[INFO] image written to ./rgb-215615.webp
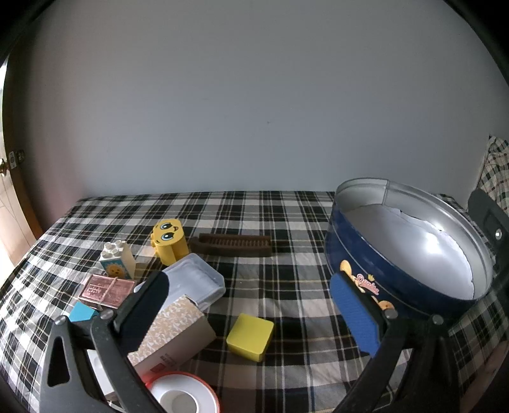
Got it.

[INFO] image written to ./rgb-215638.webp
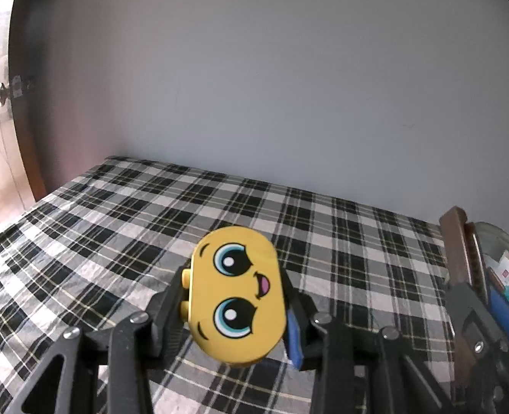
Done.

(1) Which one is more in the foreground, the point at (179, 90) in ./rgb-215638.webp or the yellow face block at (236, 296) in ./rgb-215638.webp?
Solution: The yellow face block at (236, 296) in ./rgb-215638.webp.
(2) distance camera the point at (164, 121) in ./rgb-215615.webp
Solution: 319 mm.
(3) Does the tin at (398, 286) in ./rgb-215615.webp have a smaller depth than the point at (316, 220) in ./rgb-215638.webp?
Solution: Yes.
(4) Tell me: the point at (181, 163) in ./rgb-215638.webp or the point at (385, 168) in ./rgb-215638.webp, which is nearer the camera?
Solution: The point at (385, 168) in ./rgb-215638.webp.
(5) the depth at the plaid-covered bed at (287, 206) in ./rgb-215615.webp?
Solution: 335 mm.
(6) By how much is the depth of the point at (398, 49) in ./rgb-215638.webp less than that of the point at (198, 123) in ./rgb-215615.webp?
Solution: 104 mm.
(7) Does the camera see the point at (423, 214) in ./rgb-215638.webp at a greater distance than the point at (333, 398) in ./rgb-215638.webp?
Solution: Yes.
